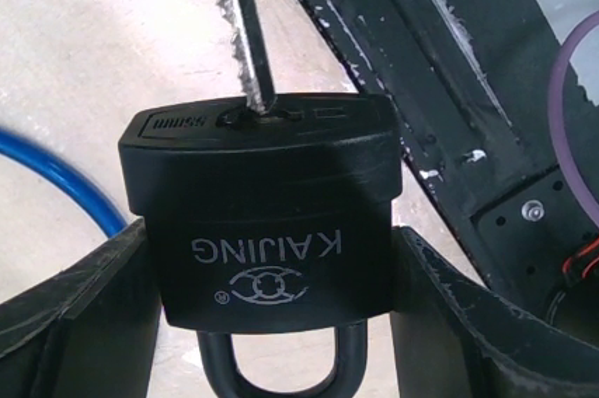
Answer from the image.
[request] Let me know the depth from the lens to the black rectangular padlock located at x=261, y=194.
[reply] Measured from the camera, the black rectangular padlock located at x=261, y=194 is 11.7 cm away.
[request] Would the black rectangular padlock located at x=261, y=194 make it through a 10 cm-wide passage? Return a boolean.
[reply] True
